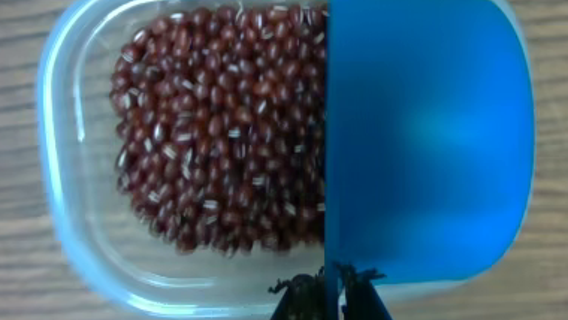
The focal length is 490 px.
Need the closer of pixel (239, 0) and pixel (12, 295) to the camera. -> Pretty sure it's pixel (239, 0).
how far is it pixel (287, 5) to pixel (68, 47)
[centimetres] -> About 7 cm.
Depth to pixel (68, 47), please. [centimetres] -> About 15 cm from the camera.
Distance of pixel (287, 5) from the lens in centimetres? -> Around 17 cm.
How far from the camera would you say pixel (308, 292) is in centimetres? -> 8 cm or so.
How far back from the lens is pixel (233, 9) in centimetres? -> 17 cm, roughly.
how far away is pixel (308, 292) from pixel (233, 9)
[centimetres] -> I'd say 12 cm.
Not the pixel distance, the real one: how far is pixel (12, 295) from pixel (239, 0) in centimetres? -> About 18 cm, straight-line.
